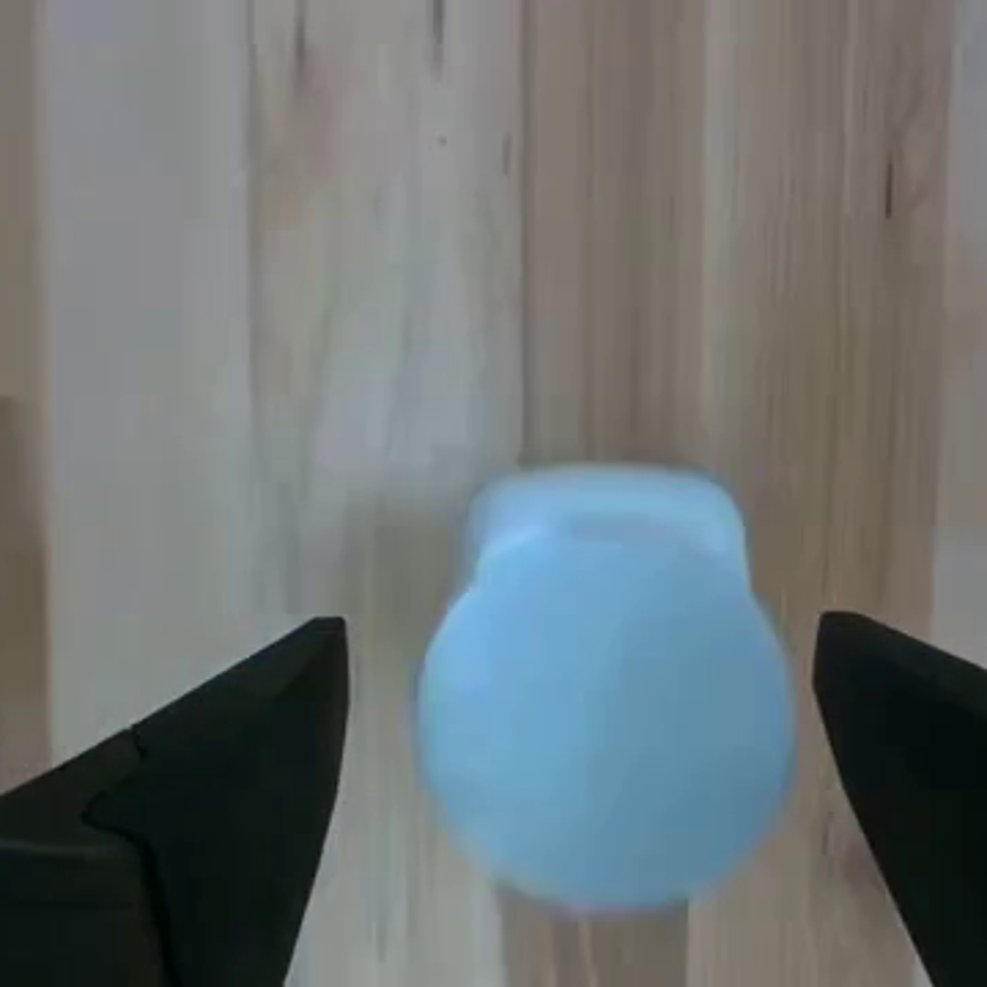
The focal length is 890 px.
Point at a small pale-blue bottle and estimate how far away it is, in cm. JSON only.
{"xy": [601, 725], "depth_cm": 8.7}
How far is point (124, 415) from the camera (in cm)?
17.8
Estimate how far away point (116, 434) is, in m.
0.179
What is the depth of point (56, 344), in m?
0.179
